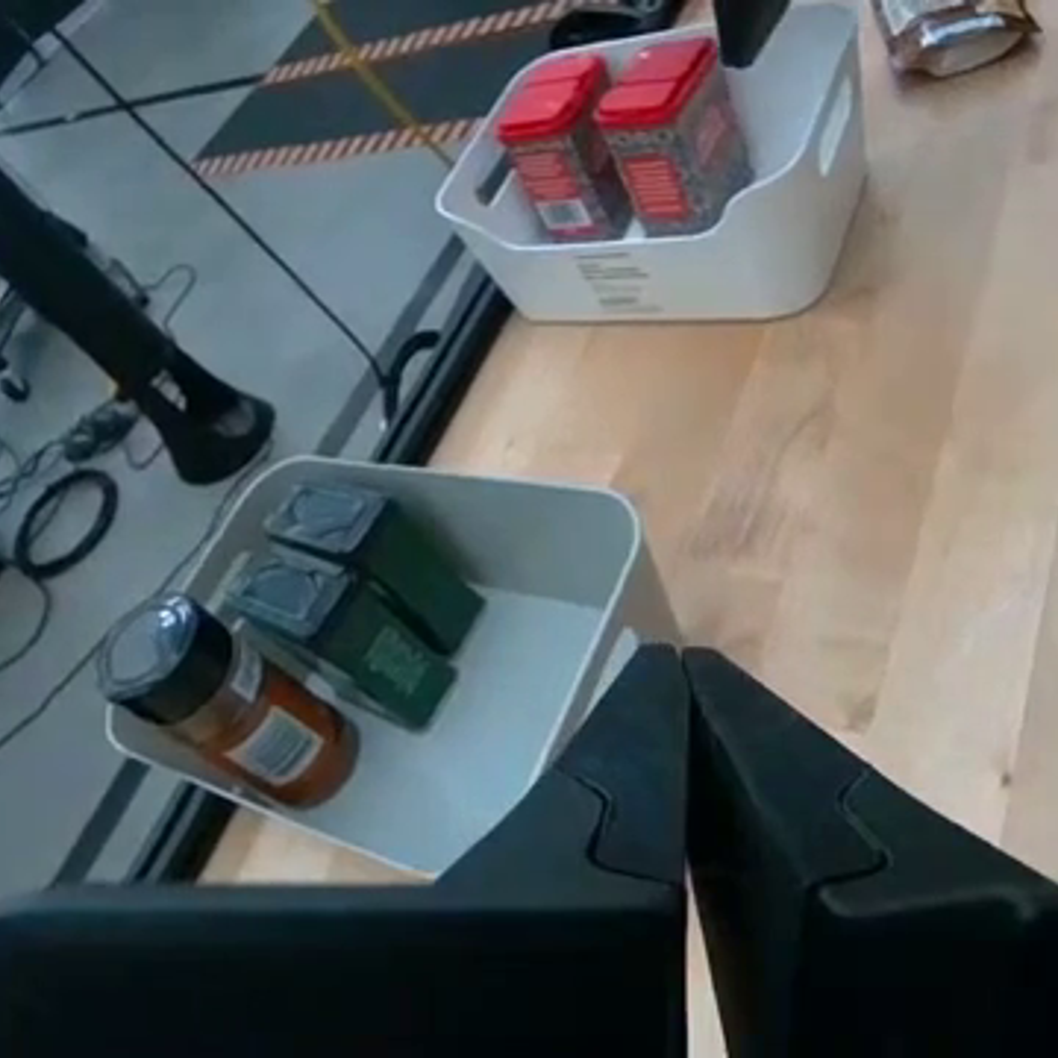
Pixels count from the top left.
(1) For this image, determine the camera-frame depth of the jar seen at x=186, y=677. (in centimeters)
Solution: About 32.8 centimeters from the camera.
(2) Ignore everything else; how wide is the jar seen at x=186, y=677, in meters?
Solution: I'd put it at 0.038 meters.
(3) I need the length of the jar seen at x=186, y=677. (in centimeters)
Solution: It comes to about 10.9 centimeters.
